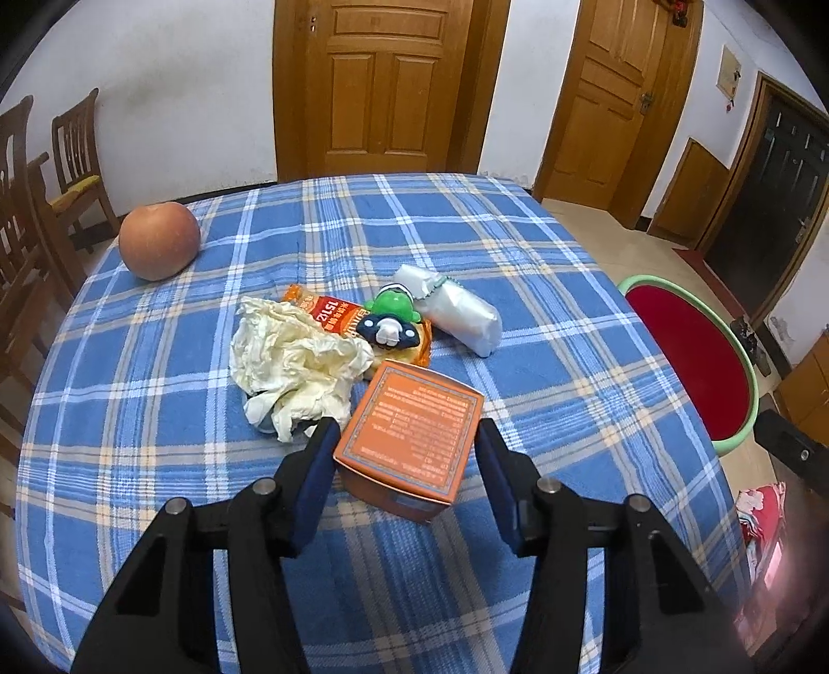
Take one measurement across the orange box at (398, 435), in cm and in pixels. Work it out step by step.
Actual span ≈ 4.3 cm
Endpoints: (351, 418), (466, 462)
Span in pixels = √((466 - 351)² + (462 - 418)²) = 123 px
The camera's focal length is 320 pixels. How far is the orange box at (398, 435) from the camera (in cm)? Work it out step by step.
Depth = focal length × actual span / span in pixels = 320 × 4.3 / 123 = 11.2 cm
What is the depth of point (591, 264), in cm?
27.4
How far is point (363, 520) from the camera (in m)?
0.125
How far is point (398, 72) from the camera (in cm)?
113.1
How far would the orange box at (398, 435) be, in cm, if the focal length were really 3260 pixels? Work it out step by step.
Depth = focal length × actual span / span in pixels = 3260 × 4.3 / 123 = 114.0 cm
